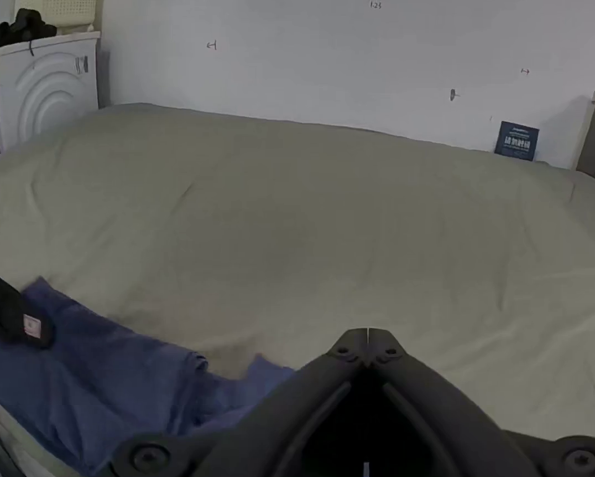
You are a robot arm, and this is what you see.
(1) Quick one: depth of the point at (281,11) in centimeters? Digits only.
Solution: 97.3
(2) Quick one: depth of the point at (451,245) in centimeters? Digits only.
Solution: 46.5
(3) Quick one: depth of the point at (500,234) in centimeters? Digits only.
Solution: 48.8
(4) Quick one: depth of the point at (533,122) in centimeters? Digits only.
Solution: 91.8
